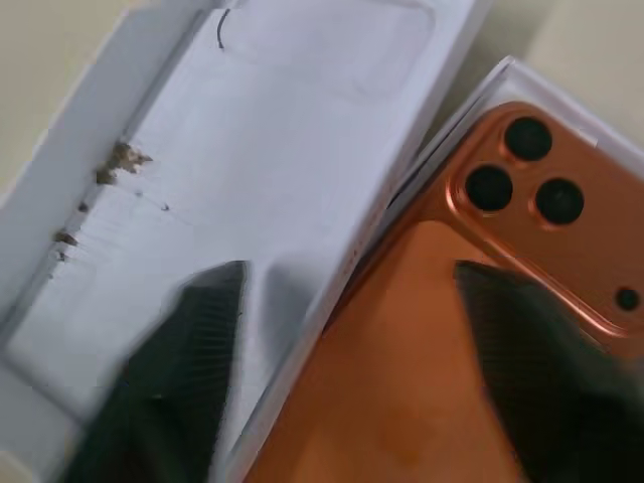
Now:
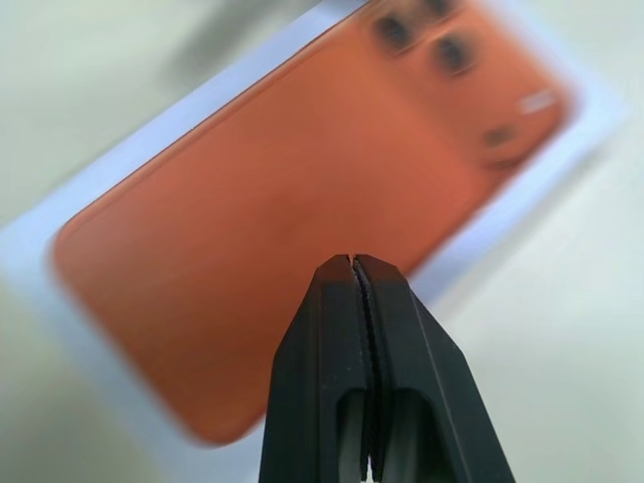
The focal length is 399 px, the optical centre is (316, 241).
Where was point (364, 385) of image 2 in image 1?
on the gripper
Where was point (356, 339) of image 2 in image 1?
on the gripper
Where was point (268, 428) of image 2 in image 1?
on the gripper
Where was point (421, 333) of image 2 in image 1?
on the gripper
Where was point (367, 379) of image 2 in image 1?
on the gripper
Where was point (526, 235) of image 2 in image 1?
out of view
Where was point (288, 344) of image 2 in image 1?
on the gripper
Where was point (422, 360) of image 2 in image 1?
on the gripper
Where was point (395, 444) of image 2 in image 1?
on the gripper
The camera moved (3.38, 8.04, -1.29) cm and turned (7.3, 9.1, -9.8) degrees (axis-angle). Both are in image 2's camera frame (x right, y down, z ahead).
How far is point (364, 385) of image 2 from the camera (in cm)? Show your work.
Same point in image 1: it moves with the camera, so can't triangulate
Estimated depth ≈ 5.8 cm
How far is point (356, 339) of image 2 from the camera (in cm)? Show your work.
Same point in image 1: it moves with the camera, so can't triangulate
Estimated depth ≈ 6.5 cm
